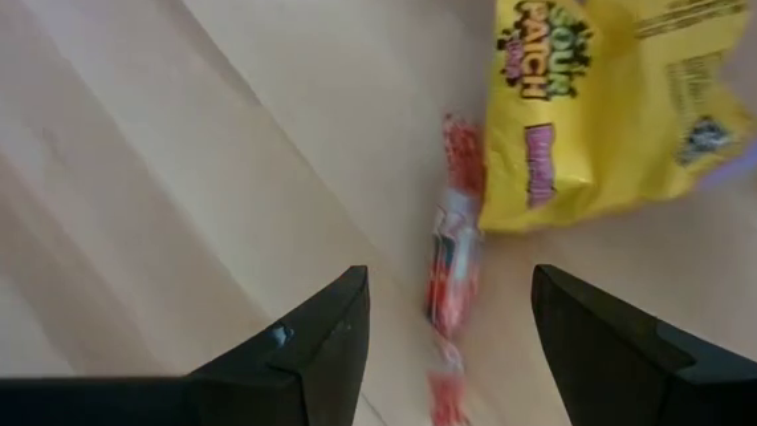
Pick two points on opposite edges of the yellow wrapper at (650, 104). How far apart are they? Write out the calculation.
Real size ≈ 5.7 cm
Endpoints: (489, 104), (739, 104)
Size in the image = 739 − 489 = 250 px
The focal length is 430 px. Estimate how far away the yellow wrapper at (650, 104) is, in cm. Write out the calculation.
Depth = focal length × real size ÷ size in the image = 430 × 5.7 ÷ 250 = 9.8 cm
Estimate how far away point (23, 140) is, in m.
0.156
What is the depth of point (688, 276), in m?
0.119
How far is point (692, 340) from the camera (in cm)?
6.8
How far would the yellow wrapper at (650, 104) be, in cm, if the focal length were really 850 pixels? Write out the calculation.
Depth = focal length × real size ÷ size in the image = 850 × 5.7 ÷ 250 = 19.4 cm
